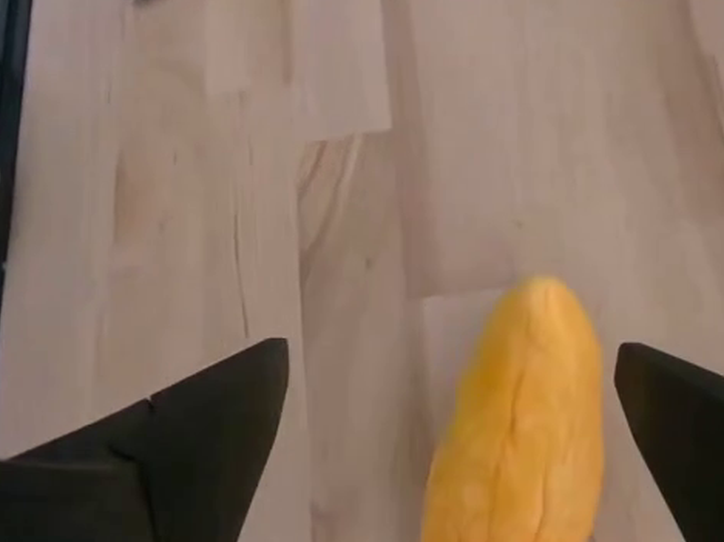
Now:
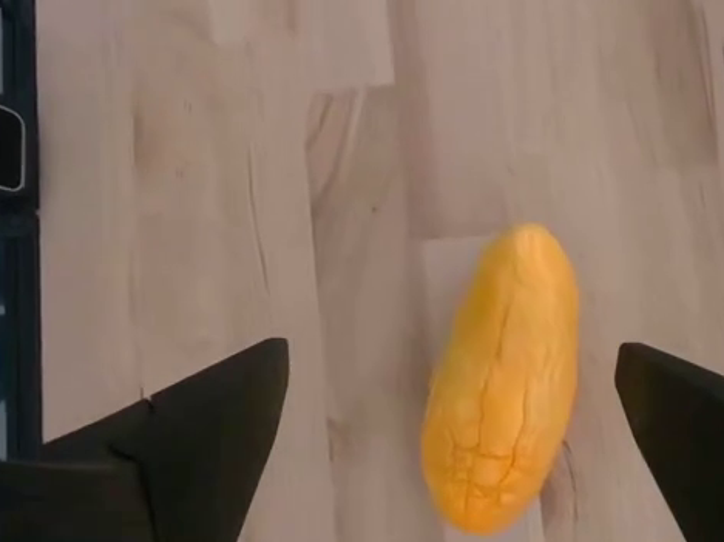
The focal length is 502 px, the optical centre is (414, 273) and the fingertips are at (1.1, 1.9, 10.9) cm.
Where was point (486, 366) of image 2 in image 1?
[497, 446]
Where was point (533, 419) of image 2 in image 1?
[555, 509]
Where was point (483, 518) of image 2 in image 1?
out of view
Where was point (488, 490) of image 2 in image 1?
out of view
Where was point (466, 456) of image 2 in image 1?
out of view
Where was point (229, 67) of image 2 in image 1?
[220, 118]
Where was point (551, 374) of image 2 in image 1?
[575, 454]
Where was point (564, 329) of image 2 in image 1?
[587, 400]
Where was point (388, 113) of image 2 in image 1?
[385, 163]
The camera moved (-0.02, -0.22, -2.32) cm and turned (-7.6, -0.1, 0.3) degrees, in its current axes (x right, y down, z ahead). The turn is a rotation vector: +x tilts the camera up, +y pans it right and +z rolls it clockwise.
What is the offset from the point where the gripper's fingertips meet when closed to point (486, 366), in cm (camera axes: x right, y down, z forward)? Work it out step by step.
In image 1: (497, 446)
Lens distortion: small
With the camera's turn undone = (497, 446) rotated by (7.6, 0.1, -0.3) degrees = (496, 374)
Disparity in x = 496 - 486 = 10 px
Pixels from centre = 496 - 414 = 82 px
Depth = (focal length × move right - pixels from centre × move ahead) / disparity = (502 × (-0.02) - 82 × (-2.32)) / 10 = (-10.04 - (-190.24)) / 10 = 180.2 / 10 = 18.0 cm
Right of the camera = (x - centre x) × depth / focal length = (486 - 414) × 18.0 / 502 = 2.6 cm
Down from the camera = (y - centre y) × depth / focal length = (366 - 273) × 18.0 / 502 = 3.3 cm
Offset = (right, down, depth) - fingertips = (2.6, 3.3, 18.0) - (1.1, 1.9, 10.9) = (1.5, 1.4, 7.1) cm
Between the fingers? no
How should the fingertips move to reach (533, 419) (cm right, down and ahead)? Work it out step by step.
In image 1: (555, 509)
Lens distortion: small
With the camera's turn undone = (555, 509) rotated by (7.6, 0.1, -0.3) degrees = (550, 431)
Disparity in x = 550 - 533 = 17 px
Pixels from centre = 550 - 414 = 136 px
Depth = (focal length × move right - pixels from centre × move ahead) / disparity = (502 × (-0.02) - 136 × (-2.32)) / 17 = (-10.04 - (-315.52)) / 17 = 305.48 / 17 = 18.0 cm
Right of the camera = (x - centre x) × depth / focal length = (533 - 414) × 18.0 / 502 = 4.3 cm
Down from the camera = (y - centre y) × depth / focal length = (419 - 273) × 18.0 / 502 = 5.2 cm
Offset = (right, down, depth) - fingertips = (4.3, 5.2, 18.0) - (1.1, 1.9, 10.9) = (3.2, 3.3, 7.1) cm
Between the fingers? no
